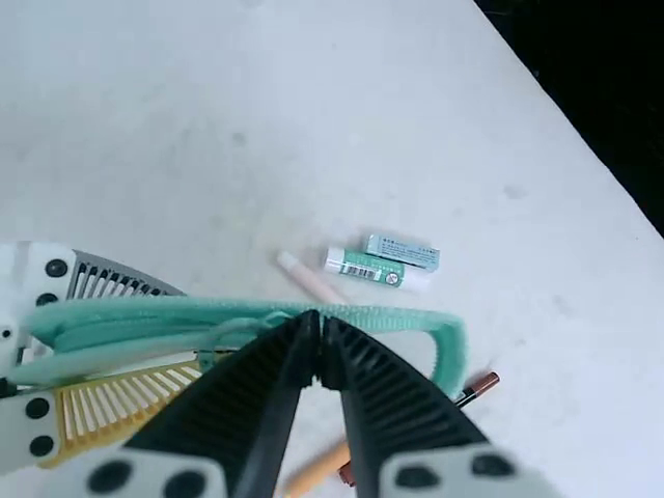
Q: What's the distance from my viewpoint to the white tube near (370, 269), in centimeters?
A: Close to 33.8 centimeters.
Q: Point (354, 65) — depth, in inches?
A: Somewhere near 15.2 inches.
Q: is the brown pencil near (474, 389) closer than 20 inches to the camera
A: yes
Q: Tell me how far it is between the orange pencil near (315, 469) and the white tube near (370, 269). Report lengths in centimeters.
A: Looks like 14.0 centimeters.
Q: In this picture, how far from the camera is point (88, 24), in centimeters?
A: It's 34.6 centimeters away.
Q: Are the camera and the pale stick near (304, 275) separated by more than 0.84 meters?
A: no
